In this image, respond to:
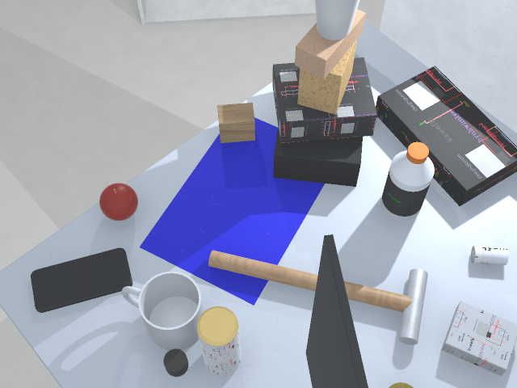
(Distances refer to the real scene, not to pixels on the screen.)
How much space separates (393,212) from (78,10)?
1783 mm

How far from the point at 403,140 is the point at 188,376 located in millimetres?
528

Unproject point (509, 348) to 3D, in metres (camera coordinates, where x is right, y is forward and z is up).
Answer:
(0.350, 0.975, -0.216)

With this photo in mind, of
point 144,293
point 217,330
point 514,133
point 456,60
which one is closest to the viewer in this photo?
point 217,330

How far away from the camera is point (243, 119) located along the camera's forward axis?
115.4cm

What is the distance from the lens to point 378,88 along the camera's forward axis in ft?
4.126

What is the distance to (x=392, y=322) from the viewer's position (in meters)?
1.026

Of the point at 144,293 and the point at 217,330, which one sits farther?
the point at 144,293

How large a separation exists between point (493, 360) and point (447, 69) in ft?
2.037

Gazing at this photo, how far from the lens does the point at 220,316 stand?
89.2 cm

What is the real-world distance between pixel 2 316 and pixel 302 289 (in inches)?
45.57

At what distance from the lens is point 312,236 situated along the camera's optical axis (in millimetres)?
1102

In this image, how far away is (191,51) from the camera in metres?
2.402

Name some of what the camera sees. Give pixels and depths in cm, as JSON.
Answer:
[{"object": "box", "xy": [319, 122], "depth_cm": 107.6}, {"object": "hammer", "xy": [354, 290], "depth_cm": 102.6}]

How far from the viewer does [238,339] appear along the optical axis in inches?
35.97

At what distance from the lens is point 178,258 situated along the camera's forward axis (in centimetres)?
108.3

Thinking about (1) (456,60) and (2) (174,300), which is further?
(1) (456,60)

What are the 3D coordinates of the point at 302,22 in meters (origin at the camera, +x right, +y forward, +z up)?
(0.156, 2.470, 0.607)
